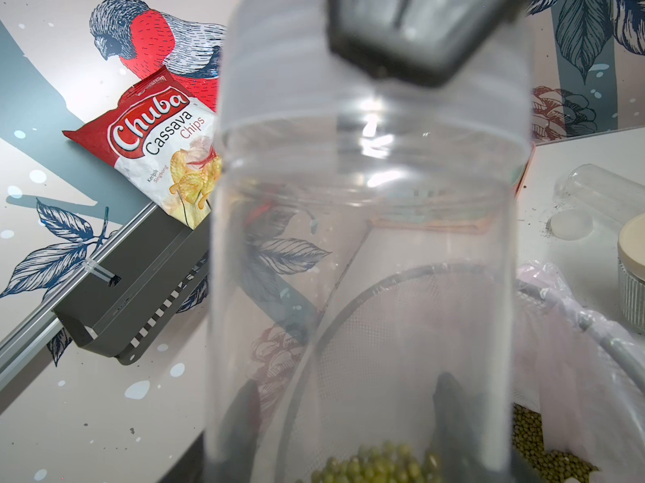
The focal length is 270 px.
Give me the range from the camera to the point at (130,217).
19.1 inches.
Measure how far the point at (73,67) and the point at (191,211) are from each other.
10.8 inches.
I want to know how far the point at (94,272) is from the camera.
16.1 inches.
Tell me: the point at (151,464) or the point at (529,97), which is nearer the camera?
The point at (151,464).
